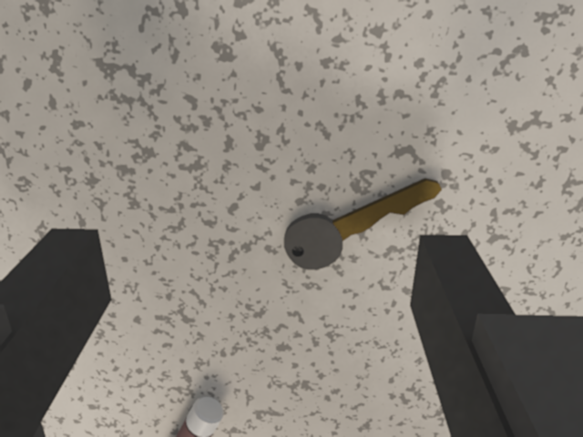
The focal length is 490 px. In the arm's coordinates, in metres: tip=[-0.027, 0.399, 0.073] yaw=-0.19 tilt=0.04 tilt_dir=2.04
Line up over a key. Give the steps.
Key: at (332, 233)
Spot straight below the gripper: (271, 207)
Offset right in the image ≈ 0.020 m
Offset up in the image ≈ -0.006 m
Image right, in the arm's axes = (cos(yaw), sin(yaw)) = (cos(-0.19), sin(-0.19)) = (0.982, -0.189)
Image up, in the arm's axes = (-sin(yaw), cos(yaw)) = (0.189, 0.982)
Move = offset right * image right + offset up * image up = 0.020 * (0.982, -0.189) + (-0.006) * (0.189, 0.982) = (0.019, -0.010) m
Goal = tip + move = (-0.027, 0.399) + (0.019, -0.010) = (-0.008, 0.389) m
Length of the move = sqrt(0.019^2 + (-0.010)^2) = 0.021 m
Lined up before moving (within 0.02 m)? 0.021 >= 0.02, so no
